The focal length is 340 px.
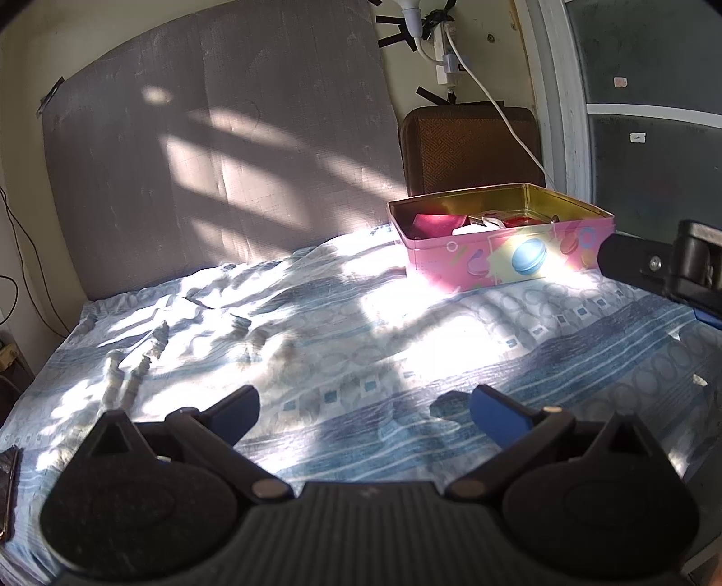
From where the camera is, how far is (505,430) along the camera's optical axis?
10.8 cm

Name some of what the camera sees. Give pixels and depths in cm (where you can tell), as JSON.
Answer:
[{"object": "pink tin box", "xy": [510, 259], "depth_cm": 36.3}, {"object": "blue-and-white patterned sheet", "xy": [316, 325], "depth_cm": 36.8}, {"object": "white cable", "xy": [493, 101]}, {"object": "grey board", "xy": [217, 171], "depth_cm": 55.1}, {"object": "brown woven cushion", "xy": [469, 149], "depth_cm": 62.7}]

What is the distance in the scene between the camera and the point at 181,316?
445 millimetres

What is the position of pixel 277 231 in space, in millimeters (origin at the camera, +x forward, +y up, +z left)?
(631, 154, 181)

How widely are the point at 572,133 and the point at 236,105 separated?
719mm

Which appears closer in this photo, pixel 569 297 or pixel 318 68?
pixel 569 297

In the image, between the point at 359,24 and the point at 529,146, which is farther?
the point at 529,146

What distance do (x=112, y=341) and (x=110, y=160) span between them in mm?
362

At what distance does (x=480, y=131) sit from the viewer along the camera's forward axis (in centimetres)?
61.3

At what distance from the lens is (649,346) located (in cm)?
23.0

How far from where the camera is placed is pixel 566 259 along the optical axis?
14.34 inches

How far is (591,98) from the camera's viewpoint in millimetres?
486

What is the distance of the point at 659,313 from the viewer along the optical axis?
0.854 ft

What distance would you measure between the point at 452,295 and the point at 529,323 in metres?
0.098

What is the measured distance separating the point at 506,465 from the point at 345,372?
0.739ft

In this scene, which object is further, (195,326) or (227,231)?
(227,231)

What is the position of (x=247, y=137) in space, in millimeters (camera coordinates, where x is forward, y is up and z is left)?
(537, 319, 227)

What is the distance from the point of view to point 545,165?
68.8 centimetres
